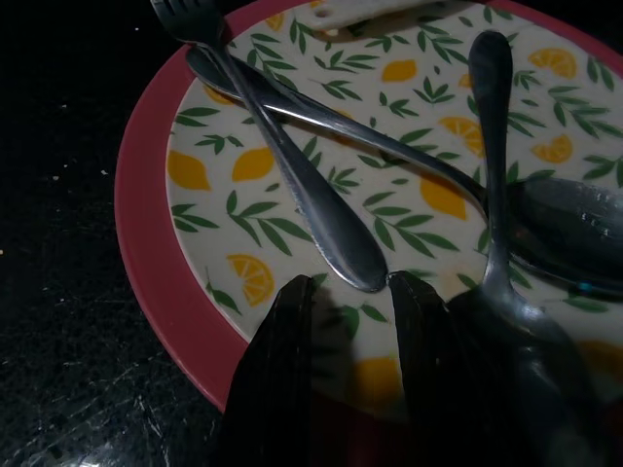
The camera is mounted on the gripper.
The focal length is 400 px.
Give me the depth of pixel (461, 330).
I'd say 3.3 in.
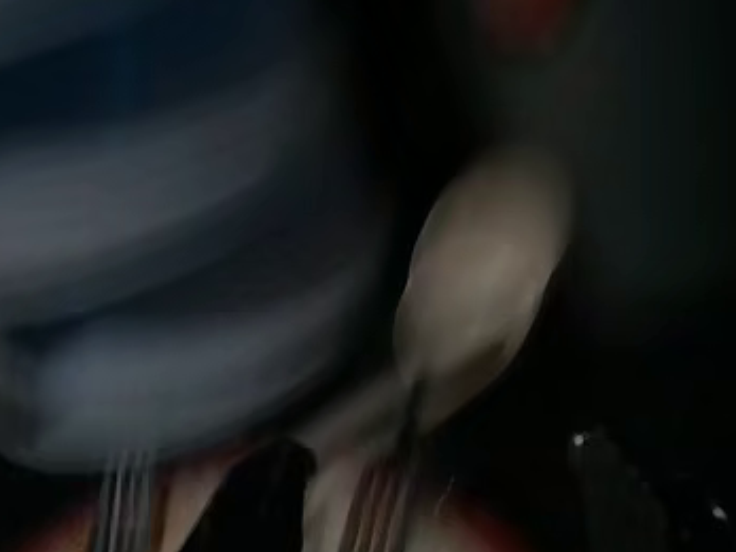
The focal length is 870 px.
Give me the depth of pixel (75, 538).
I'd say 10.0 in.
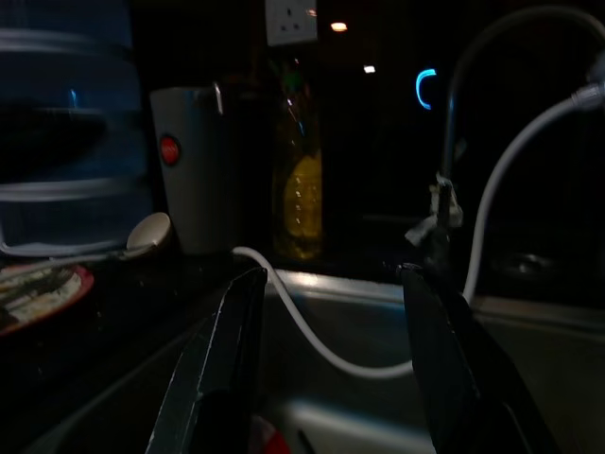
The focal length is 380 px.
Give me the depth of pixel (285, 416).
I'd say 19.5 in.
